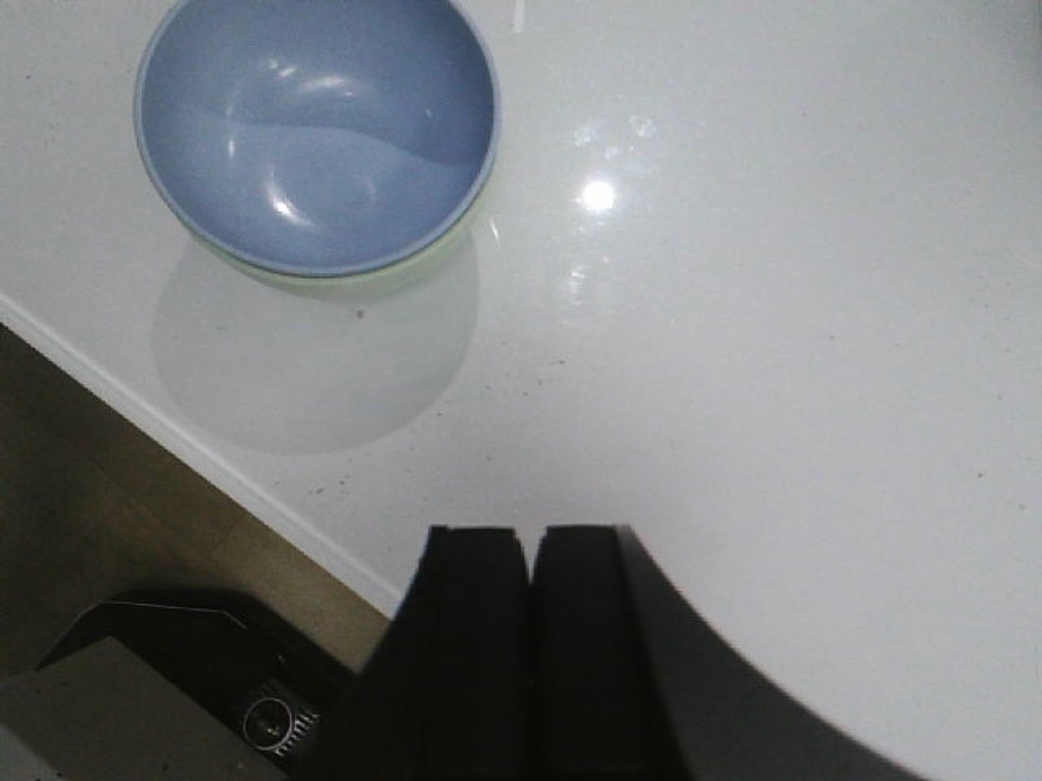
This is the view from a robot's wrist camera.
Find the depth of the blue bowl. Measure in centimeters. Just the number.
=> 36.0
